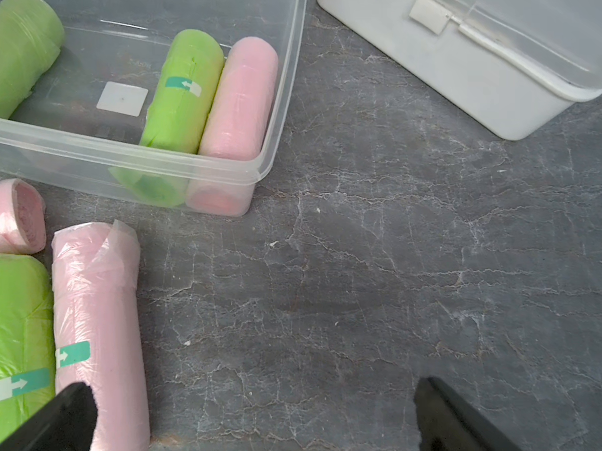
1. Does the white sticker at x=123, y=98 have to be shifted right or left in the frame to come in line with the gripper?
Right
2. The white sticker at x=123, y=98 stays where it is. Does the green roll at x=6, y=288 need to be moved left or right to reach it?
Right
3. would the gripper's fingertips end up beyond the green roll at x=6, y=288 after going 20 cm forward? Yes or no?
Yes
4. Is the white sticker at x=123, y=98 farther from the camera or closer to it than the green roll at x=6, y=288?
Farther
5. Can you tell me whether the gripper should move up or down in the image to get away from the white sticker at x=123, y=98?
Down
